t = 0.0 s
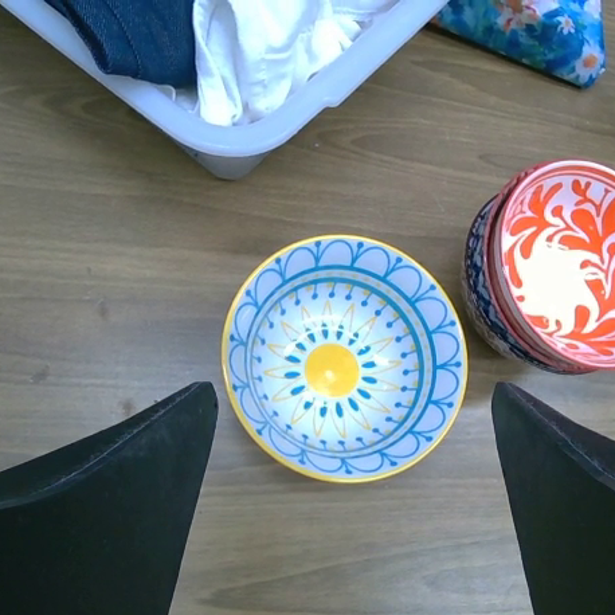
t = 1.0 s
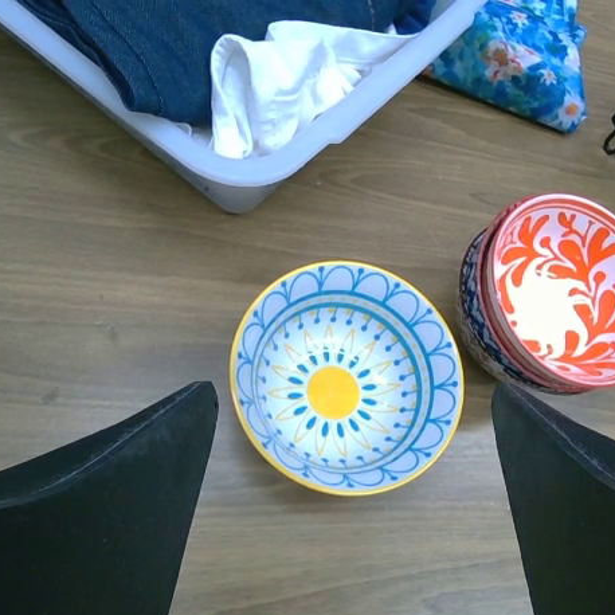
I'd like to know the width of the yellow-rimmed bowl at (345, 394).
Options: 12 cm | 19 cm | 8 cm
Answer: 12 cm
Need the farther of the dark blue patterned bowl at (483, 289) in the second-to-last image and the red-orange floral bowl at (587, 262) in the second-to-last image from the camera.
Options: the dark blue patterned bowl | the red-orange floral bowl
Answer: the red-orange floral bowl
